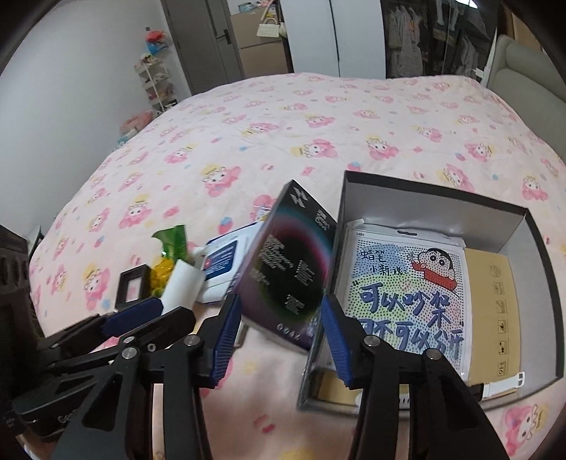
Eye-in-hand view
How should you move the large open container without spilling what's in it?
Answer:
Keep it level and upright
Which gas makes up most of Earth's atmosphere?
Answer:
Nitrogen
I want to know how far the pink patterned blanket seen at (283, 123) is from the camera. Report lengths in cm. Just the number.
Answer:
53.6
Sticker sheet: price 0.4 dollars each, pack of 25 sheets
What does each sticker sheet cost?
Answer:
0.4 dollars
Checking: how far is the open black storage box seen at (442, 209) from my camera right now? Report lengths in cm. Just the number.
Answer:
21.7
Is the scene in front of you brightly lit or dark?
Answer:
Brightly lit
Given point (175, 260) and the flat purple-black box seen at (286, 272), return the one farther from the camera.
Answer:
point (175, 260)
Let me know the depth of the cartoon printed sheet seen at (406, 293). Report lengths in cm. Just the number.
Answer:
19.9
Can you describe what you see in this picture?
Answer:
A black gripper reaches over a bed with a pink patterned cover, where an open box and several small items are lying.
